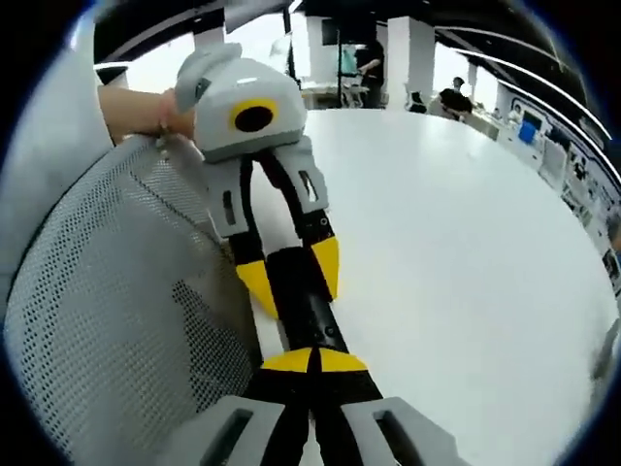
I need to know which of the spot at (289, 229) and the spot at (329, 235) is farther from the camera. the spot at (289, 229)
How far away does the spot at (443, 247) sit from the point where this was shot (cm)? ~19.6 centimetres
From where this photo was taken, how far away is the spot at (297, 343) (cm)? ~13.5 centimetres
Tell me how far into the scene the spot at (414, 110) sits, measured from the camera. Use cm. ~220.8 centimetres
